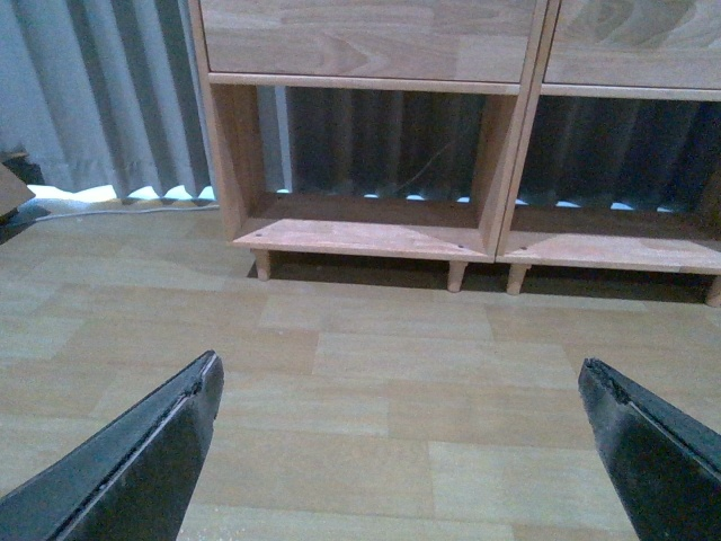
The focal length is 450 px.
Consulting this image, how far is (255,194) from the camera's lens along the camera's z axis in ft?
3.789

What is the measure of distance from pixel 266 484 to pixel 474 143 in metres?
0.960

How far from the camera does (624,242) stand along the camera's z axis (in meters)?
1.064

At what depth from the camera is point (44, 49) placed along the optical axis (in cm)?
118.6

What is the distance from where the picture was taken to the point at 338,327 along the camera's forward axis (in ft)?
3.177

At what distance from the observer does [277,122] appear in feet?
3.923

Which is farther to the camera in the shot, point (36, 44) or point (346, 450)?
point (36, 44)

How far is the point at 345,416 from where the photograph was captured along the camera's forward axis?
771 millimetres

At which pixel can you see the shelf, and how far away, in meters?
[372,236], 1.079 meters

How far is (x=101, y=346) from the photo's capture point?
906 mm

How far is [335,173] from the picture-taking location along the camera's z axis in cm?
127.7

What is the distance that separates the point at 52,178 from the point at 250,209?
0.738m

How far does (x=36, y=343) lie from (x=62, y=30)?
0.804 meters

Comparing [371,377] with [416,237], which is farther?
[416,237]

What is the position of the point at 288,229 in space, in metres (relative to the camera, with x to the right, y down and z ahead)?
(-0.173, -0.116, 1.096)

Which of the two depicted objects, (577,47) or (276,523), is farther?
(577,47)

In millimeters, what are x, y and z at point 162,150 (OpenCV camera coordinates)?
(-595, -381, 1349)

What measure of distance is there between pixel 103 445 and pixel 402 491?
0.657 m
